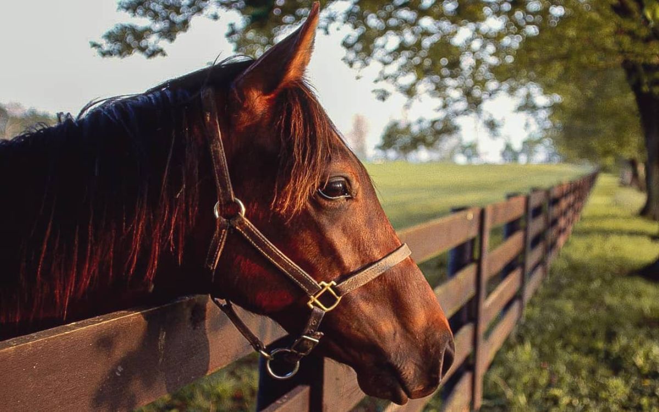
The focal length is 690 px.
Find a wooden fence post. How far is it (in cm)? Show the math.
Pixel: (455, 267)
Opposite edges: (458, 329), (462, 206)
Size in pixels = √((462 - 458)² + (329 - 206)²) = 123 px
Physical size ≈ 55.9 cm
Distance = focal length × physical size / size in pixels = 690 × 55.9 / 123 = 313.6 cm
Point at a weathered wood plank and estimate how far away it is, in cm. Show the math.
Pixel: (441, 233)
Opposite edges: (409, 246), (479, 218)
Size in pixels = √((479 - 409)² + (246 - 218)²) = 75 px
Physical size ≈ 28.8 cm
Distance = focal length × physical size / size in pixels = 690 × 28.8 / 75 = 265.0 cm
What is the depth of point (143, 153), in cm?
164.0
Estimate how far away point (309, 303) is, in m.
1.682
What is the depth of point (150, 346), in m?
1.589
